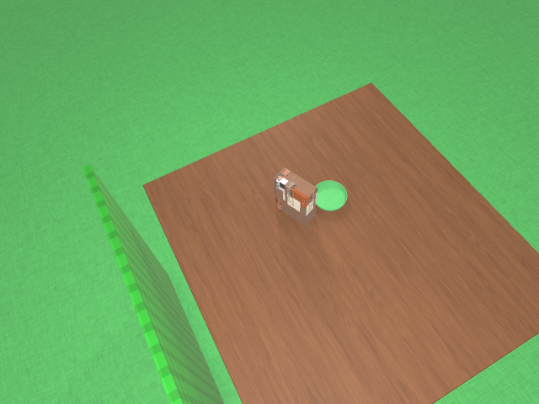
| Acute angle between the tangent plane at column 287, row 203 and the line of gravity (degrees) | 0 |
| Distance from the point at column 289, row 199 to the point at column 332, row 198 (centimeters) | 14.8 |
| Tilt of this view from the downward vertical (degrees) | 31 |
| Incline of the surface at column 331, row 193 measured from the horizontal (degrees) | 0 |
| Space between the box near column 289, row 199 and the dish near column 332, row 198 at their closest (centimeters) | 1.9 |
